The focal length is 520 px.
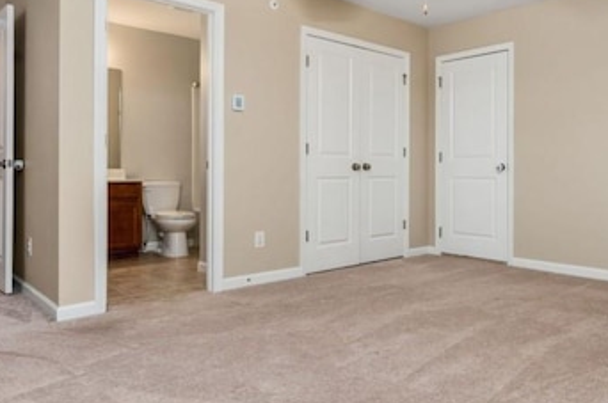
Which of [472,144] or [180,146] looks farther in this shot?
[180,146]

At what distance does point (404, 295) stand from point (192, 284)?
169 centimetres

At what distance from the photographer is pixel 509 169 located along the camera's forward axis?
4.67 meters

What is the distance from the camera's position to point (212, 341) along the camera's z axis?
284 cm

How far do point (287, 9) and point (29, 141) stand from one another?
213cm

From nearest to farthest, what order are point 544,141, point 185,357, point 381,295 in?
1. point 185,357
2. point 381,295
3. point 544,141

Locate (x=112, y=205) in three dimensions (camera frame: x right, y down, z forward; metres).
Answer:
(-1.84, 0.03, 5.64)

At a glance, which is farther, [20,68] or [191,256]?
[191,256]

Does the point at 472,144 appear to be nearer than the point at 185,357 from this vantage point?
No

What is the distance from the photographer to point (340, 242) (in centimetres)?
480

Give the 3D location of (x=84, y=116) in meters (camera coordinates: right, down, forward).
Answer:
(-1.30, -0.53, 3.49)

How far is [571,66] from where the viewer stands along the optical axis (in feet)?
13.6

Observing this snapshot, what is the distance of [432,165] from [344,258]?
4.93 feet

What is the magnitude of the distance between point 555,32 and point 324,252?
286 cm

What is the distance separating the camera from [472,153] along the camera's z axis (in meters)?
5.03

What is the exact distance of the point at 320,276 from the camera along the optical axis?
449 cm

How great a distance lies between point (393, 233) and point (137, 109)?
3.17 metres

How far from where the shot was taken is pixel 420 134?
5425 mm

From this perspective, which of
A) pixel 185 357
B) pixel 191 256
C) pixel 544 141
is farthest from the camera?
pixel 191 256

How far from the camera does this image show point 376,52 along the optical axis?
5.01 metres

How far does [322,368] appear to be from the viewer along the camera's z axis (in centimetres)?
237

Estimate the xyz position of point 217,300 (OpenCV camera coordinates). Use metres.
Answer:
(-0.55, 0.68, 3.74)

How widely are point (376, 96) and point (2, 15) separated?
9.74 ft
